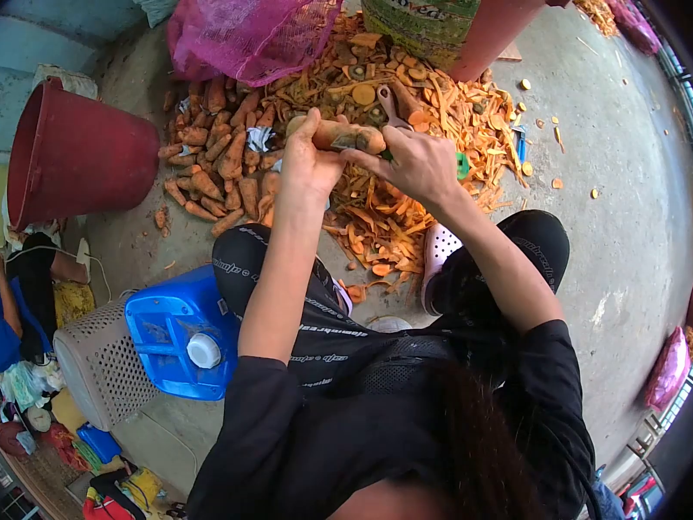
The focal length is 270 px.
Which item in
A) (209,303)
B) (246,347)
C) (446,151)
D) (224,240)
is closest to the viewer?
(446,151)

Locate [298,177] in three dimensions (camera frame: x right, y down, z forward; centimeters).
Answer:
(-4.9, -8.5, 26.1)

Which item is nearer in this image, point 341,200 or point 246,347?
point 246,347

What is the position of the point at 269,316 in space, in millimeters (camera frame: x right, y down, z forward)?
(-87, 64, 288)

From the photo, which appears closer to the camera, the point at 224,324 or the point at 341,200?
the point at 224,324

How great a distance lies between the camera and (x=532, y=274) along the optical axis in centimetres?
25.8

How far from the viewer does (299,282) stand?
296 millimetres

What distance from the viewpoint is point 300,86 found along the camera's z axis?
571 mm

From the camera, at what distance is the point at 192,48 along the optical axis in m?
0.45

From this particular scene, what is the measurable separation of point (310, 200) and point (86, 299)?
1351 millimetres

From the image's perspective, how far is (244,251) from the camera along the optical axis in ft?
1.05

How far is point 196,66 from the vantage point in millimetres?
534

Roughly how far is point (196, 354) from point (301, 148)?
42.0cm

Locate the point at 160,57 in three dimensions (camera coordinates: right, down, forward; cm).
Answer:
(-76.5, -87.5, 67.0)

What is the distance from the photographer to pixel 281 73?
0.51 m

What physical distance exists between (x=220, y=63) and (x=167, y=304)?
57.7cm

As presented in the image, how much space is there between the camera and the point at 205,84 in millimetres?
586

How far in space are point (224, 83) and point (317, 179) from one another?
0.61 metres

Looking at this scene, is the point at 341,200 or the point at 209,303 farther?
the point at 341,200

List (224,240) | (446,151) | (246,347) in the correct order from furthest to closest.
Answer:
(224,240) → (246,347) → (446,151)

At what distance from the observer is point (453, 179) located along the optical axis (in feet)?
0.91

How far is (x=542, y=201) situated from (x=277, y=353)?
0.82 m

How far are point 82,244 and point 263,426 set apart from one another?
4.294 ft
